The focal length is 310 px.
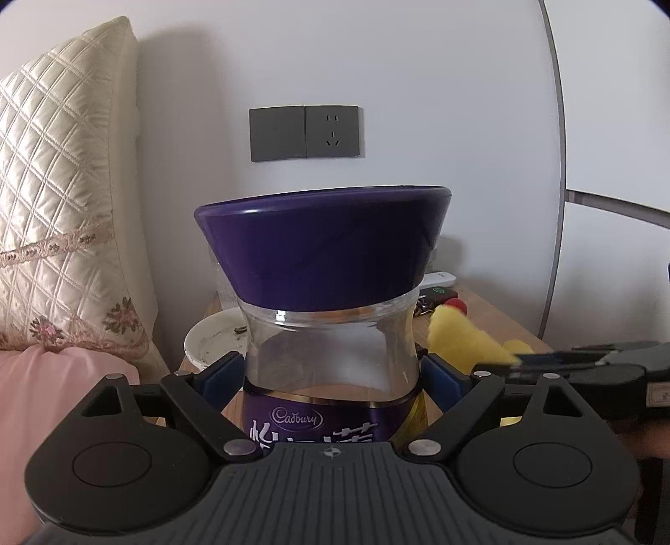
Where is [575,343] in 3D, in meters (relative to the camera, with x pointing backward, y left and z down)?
(-0.540, -0.528, 0.146)

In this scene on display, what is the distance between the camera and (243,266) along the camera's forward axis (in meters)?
0.100

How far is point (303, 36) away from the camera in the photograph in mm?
406

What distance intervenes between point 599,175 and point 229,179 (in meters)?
0.691

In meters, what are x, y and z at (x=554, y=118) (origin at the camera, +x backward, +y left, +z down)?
(-0.490, -0.464, -0.338)

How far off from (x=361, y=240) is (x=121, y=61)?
500 mm

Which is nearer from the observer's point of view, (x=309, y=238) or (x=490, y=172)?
(x=309, y=238)

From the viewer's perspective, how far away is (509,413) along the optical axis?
8.1 cm

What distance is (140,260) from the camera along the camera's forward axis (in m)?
0.425

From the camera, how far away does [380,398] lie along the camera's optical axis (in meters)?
0.112

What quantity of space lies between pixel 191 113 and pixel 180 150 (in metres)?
0.064

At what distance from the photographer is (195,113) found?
1.370 ft

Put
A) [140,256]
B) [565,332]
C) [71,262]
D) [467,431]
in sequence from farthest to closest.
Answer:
1. [565,332]
2. [140,256]
3. [71,262]
4. [467,431]

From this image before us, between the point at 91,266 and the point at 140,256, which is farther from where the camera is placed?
the point at 140,256

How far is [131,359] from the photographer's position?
0.384 meters

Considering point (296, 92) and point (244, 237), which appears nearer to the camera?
point (244, 237)

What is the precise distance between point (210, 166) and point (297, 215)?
44.1 cm

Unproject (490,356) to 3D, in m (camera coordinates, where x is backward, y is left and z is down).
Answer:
(-0.228, -0.125, 0.064)

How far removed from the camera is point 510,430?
0.061 metres

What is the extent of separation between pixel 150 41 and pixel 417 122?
494 millimetres

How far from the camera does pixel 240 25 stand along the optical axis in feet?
1.246

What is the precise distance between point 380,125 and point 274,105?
17.6 centimetres

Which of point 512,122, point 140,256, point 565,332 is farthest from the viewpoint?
point 565,332
